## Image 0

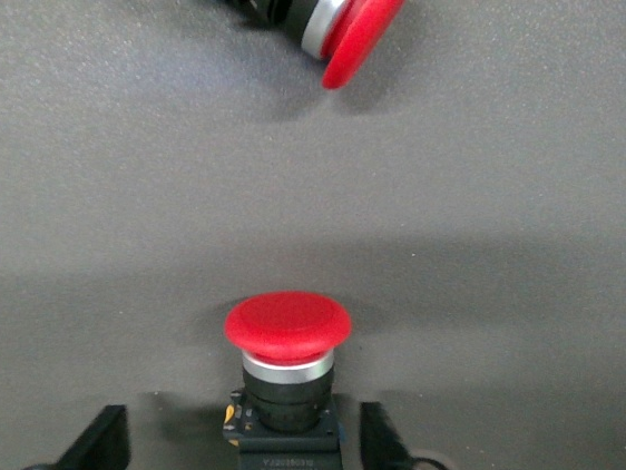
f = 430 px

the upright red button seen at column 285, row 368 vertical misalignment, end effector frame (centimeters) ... 4 up
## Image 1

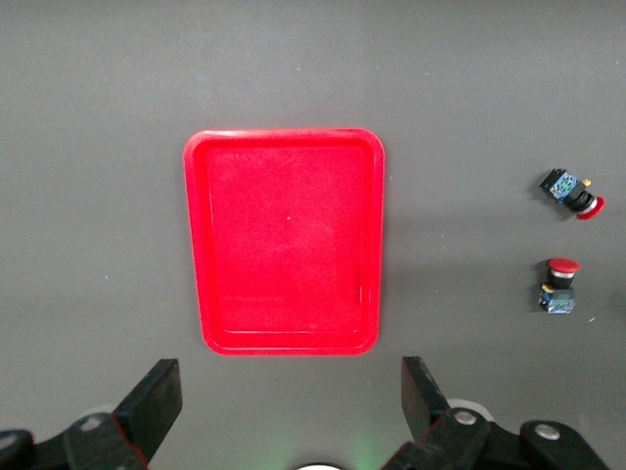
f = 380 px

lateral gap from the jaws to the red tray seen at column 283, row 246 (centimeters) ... 4 left
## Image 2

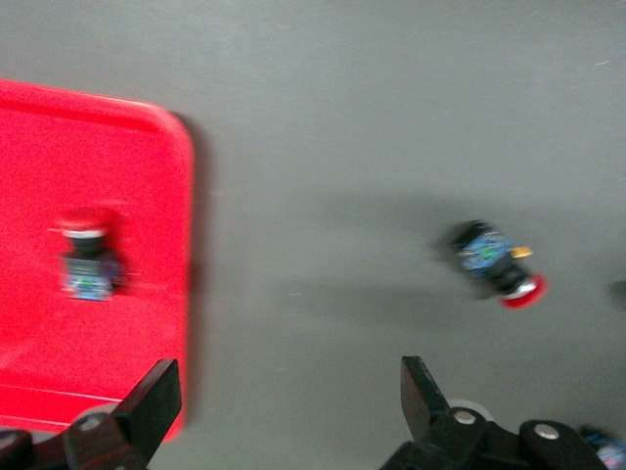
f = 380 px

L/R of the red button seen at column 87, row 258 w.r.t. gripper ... left
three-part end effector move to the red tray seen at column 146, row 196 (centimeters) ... 14 left, 8 up, 17 forward
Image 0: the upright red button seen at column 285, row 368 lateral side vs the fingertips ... right
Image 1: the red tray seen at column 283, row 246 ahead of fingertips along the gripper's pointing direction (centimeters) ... 40
